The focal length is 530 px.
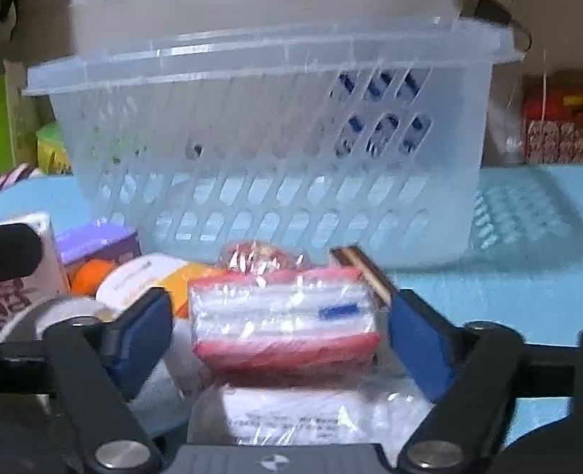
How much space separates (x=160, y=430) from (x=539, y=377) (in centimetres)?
12.0

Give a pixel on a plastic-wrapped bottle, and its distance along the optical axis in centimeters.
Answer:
(304, 410), 14.2 centimeters

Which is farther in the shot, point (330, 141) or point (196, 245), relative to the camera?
point (196, 245)

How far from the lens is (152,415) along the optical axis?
0.157 m

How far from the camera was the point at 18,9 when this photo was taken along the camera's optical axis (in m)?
1.167

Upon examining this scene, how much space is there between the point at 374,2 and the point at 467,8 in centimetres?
18.8

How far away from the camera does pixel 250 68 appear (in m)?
0.239

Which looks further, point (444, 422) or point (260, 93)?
point (260, 93)

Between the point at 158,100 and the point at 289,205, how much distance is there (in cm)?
8.9

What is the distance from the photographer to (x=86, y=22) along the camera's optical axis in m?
1.150

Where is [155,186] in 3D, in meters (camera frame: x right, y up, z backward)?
(-0.078, 0.028, -0.297)

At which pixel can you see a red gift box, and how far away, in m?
[582,124], 0.923 m

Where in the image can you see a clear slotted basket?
(275, 138)

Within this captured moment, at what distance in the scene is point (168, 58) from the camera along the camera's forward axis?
24.6 cm

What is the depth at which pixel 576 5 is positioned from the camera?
0.874 m

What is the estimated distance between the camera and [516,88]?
38.38 inches

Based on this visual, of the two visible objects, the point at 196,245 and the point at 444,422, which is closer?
the point at 444,422

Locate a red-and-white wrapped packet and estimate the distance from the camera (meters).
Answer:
[282, 320], 0.151 meters

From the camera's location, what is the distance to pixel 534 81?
0.957 m

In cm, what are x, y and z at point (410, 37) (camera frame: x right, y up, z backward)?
(5.4, 8.8, -22.1)

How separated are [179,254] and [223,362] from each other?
0.175m
